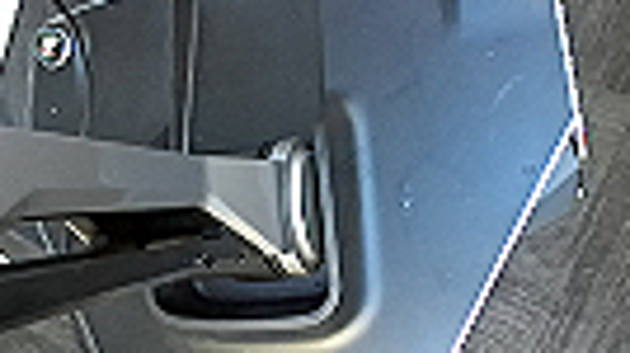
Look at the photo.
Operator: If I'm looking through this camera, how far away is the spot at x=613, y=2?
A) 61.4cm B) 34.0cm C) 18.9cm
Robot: A
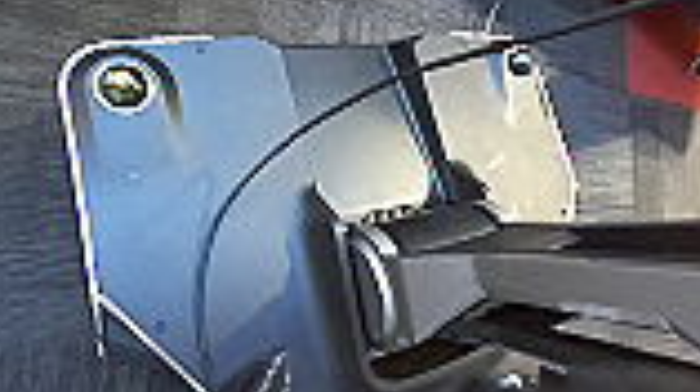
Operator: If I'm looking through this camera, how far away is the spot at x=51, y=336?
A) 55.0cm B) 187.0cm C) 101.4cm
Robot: A
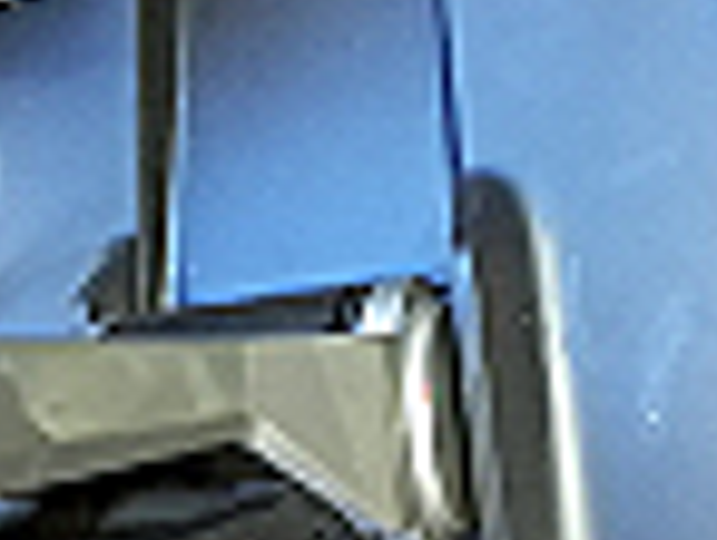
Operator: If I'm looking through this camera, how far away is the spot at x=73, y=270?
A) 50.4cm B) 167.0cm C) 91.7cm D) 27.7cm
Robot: A
